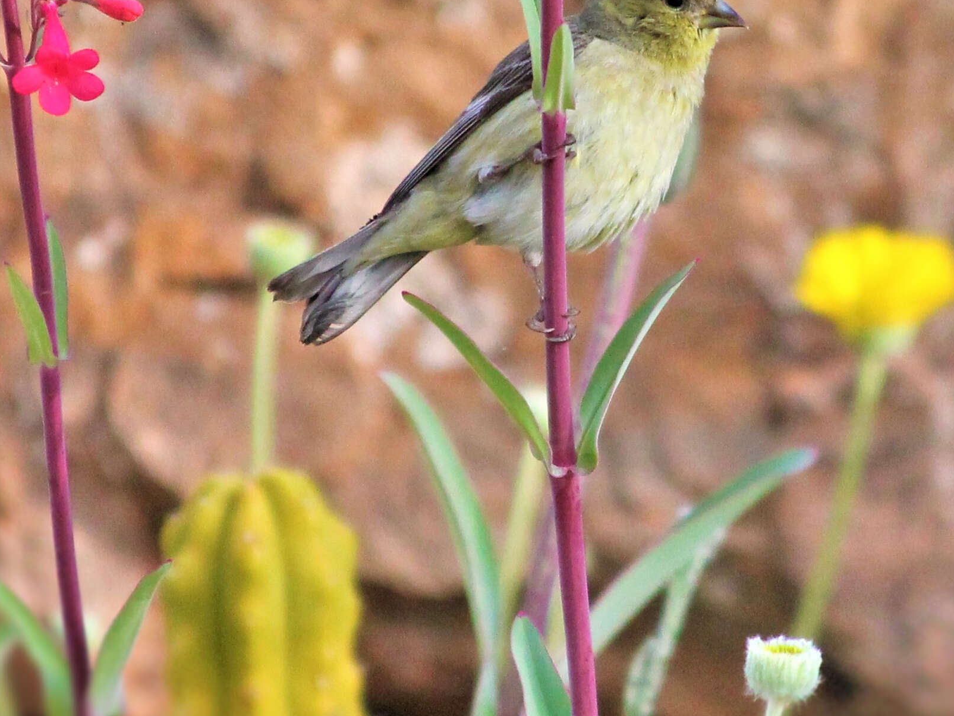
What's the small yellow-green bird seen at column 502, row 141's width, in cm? About 4.4 cm
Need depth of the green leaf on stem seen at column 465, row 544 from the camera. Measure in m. About 0.532 m
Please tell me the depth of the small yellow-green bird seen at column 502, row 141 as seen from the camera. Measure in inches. About 22.0 in
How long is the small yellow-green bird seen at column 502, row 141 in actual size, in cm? About 11.4 cm
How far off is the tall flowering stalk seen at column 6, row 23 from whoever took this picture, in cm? About 47.0 cm
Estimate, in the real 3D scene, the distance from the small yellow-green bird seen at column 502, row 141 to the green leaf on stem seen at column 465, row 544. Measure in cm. About 8.6 cm
